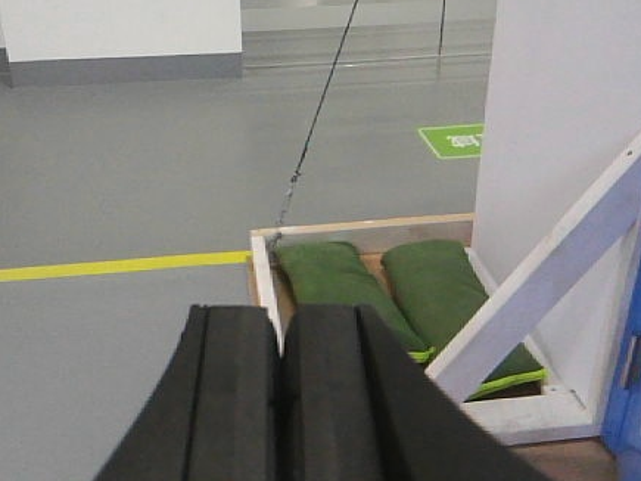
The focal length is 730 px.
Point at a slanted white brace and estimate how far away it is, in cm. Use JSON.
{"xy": [603, 214], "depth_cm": 107.6}
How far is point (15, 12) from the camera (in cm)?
302.4
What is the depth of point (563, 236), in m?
1.089
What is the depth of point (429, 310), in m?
1.503
